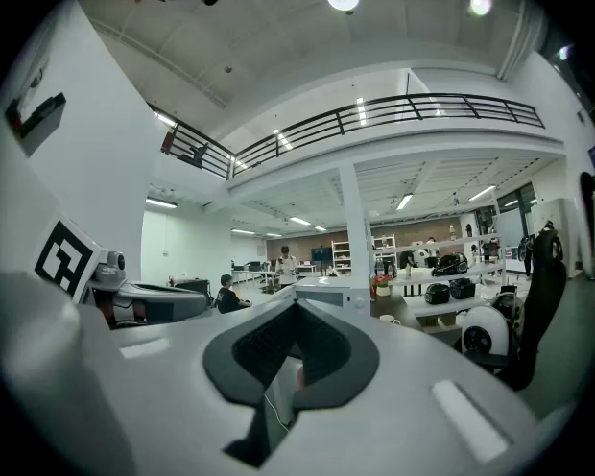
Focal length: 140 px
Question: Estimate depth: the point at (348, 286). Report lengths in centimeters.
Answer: 69.1 cm

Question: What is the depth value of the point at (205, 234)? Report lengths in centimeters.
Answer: 352.5 cm

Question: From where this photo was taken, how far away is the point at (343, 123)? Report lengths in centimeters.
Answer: 197.7 cm

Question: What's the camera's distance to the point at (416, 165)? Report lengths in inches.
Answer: 79.0 in

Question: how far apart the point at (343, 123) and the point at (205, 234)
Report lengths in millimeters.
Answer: 4014 mm

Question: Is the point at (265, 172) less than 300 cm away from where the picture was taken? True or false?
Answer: True

